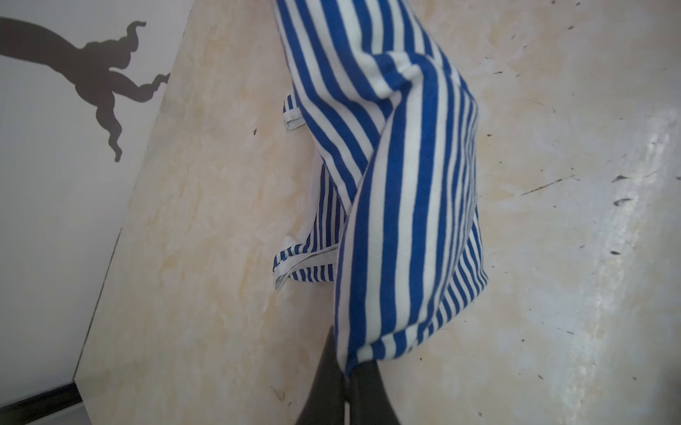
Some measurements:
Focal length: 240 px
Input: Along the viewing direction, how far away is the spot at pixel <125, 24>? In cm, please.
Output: 43.6 cm
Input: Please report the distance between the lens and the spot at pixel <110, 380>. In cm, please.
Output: 41.1 cm
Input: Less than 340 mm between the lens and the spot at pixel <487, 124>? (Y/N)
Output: Y
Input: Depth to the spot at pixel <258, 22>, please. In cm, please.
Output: 35.7 cm
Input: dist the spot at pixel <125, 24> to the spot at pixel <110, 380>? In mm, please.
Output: 596 mm
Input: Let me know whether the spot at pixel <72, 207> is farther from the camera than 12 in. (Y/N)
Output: Y
